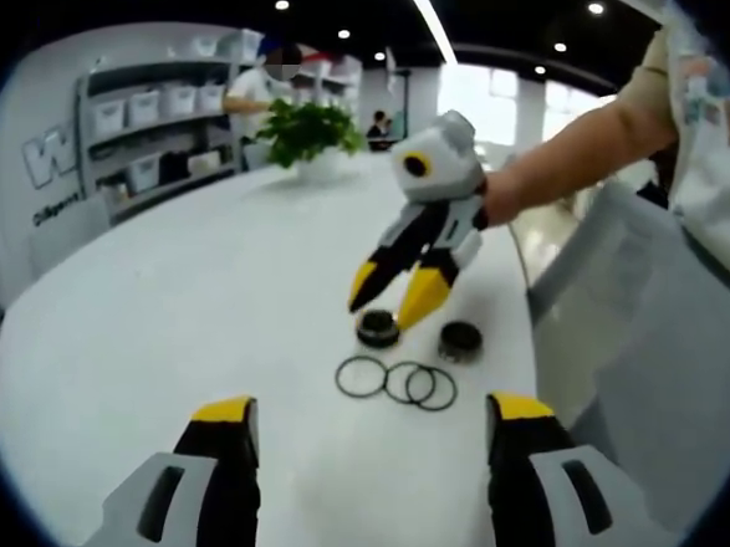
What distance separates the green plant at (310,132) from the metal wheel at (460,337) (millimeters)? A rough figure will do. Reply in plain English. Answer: Best guess: 723 mm.
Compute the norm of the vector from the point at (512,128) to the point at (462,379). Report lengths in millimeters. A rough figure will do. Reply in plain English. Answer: Somewhere around 5331 mm.
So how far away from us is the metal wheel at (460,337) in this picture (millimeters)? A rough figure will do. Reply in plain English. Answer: Maybe 221 mm.
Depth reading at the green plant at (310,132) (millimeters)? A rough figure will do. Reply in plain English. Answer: Close to 701 mm.
